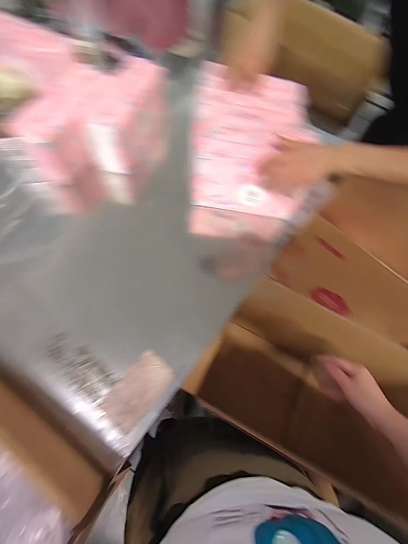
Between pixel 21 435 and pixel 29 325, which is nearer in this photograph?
pixel 21 435

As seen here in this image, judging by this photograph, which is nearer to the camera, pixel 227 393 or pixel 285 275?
pixel 227 393

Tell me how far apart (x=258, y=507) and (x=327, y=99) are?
1.038 m

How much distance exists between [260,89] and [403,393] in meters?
0.808

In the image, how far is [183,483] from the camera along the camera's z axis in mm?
364

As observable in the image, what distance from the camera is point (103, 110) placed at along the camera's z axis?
1.724 feet

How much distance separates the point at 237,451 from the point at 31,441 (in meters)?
0.307

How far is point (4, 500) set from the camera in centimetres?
40.4

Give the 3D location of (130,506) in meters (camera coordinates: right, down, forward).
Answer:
(-0.134, 0.428, 0.438)

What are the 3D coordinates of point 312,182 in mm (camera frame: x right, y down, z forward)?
(224, -186, 497)

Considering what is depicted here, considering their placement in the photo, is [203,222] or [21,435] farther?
[203,222]

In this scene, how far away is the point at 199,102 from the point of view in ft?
1.861

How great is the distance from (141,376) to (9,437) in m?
0.194

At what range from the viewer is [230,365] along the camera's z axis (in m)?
0.775

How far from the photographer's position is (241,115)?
22.36 inches

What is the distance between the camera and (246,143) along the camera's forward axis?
1.744ft

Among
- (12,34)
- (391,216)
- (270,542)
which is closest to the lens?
(270,542)

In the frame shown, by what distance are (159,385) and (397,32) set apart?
902mm

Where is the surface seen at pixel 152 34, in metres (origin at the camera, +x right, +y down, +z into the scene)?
(-0.321, -1.478, 1.492)

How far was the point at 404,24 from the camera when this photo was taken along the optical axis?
0.505 m

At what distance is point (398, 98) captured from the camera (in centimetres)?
57.8

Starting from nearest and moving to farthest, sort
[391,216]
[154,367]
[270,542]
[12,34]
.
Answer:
1. [270,542]
2. [154,367]
3. [12,34]
4. [391,216]

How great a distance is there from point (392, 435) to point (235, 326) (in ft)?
1.540
